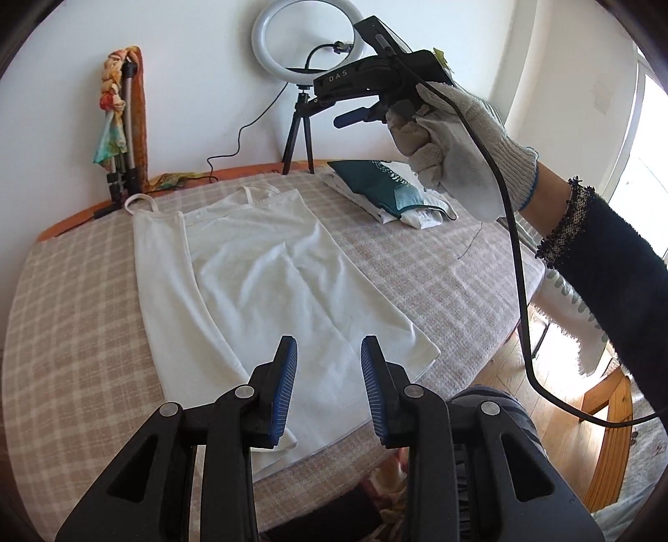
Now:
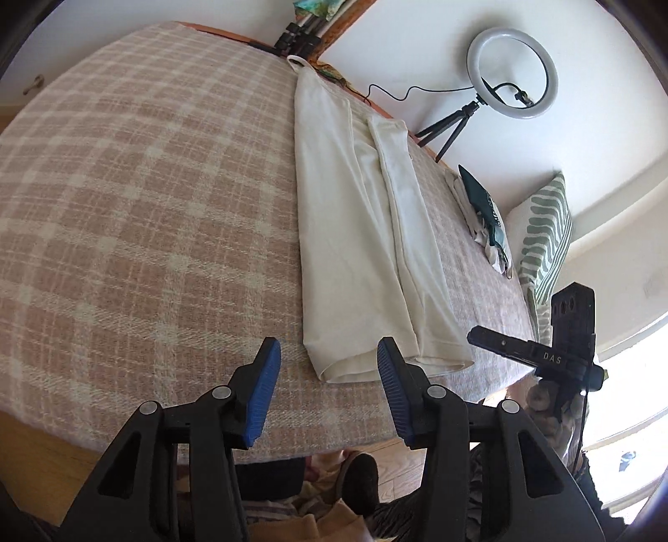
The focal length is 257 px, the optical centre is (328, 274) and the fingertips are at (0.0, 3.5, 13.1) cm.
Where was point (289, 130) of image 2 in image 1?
[137, 302]
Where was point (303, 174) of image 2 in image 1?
[151, 345]
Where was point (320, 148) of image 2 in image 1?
[157, 303]
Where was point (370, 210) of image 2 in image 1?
[215, 329]
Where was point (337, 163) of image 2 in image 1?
[174, 307]
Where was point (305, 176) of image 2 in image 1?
[153, 347]
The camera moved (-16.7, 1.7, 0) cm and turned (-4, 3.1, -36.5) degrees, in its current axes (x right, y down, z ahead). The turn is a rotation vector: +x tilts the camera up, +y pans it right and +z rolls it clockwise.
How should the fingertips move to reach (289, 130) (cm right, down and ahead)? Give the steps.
In image 1: (137, 302)
Lens distortion: too large to triangulate
Estimated depth ≈ 22.5 cm
Right of the camera ≈ -4.0 cm
Down from the camera ≈ -14.4 cm
From the fingertips = (right, down, depth) - fingertips = (-4.0, -14.4, 22.5) - (0.0, 3.5, 13.1) = (-4.0, -17.9, 9.4) cm
Between the fingers? no
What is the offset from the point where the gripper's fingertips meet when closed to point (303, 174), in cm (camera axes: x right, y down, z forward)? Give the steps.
In image 1: (151, 345)
Lens distortion: too large to triangulate
Estimated depth ≈ 19.6 cm
Right of the camera ≈ -2.1 cm
Down from the camera ≈ -8.1 cm
From the fingertips = (right, down, depth) - fingertips = (-2.1, -8.1, 19.6) - (0.0, 3.5, 13.1) = (-2.1, -11.6, 6.5) cm
Between the fingers? no
